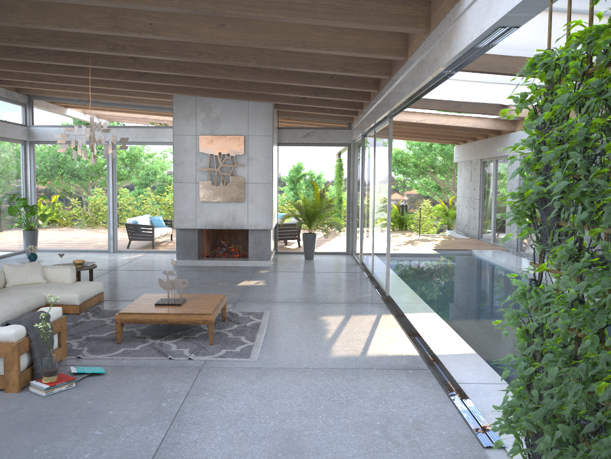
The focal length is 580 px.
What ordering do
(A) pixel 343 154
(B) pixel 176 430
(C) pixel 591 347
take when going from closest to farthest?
(C) pixel 591 347 → (B) pixel 176 430 → (A) pixel 343 154

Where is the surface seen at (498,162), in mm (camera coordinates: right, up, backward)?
(5438, 1873, -16428)

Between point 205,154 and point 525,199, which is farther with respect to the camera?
point 205,154

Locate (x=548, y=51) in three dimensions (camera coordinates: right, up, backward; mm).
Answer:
(1096, 803, -2633)

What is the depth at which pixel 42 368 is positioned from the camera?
512 centimetres

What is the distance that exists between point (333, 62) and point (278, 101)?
3628 mm

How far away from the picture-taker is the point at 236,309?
7978 mm

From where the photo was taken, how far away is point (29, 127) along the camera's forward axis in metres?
13.8

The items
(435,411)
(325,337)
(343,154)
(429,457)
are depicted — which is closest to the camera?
(429,457)

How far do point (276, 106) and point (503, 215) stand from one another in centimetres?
982

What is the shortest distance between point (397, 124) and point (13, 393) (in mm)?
13344

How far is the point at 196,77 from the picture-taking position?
32.6 feet

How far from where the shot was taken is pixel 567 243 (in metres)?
2.31

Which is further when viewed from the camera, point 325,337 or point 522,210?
point 325,337

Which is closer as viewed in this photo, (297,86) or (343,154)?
(297,86)

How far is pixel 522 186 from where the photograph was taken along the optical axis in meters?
2.86

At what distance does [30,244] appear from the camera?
1291 cm

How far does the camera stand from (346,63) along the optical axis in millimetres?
7627

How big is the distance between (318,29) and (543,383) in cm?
489

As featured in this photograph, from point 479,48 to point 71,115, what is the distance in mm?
11929

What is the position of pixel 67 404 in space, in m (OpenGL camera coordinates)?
(-1.86, -1.37, -4.53)

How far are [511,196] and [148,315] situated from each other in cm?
434

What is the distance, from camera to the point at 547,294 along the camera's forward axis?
2698 mm
